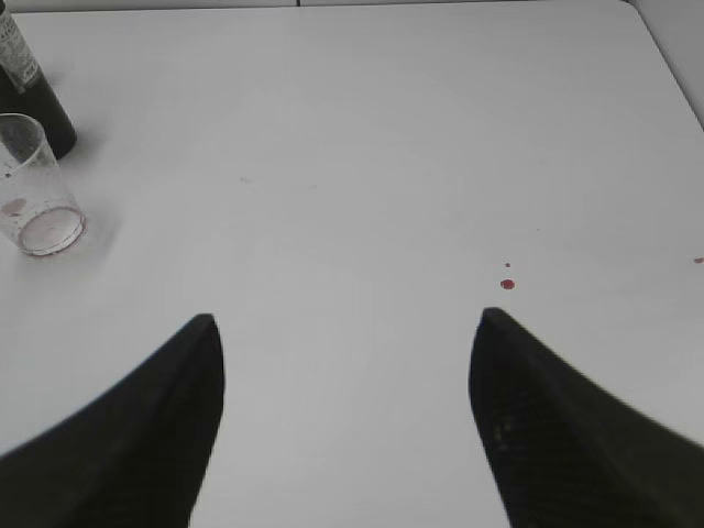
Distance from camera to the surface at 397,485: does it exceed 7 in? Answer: yes
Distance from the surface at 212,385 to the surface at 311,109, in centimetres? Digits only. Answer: 44.2
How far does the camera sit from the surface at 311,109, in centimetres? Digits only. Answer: 52.1
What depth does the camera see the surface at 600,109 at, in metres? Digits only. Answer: 0.504
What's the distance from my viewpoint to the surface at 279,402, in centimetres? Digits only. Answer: 34.2
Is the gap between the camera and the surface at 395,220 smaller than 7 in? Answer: no
